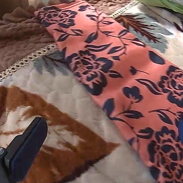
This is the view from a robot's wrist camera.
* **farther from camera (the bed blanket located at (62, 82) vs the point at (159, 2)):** The point at (159, 2)
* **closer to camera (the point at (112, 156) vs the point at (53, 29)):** The point at (112, 156)
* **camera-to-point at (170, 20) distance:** 28.8 centimetres
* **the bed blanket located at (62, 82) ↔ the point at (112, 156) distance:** 10.6 centimetres
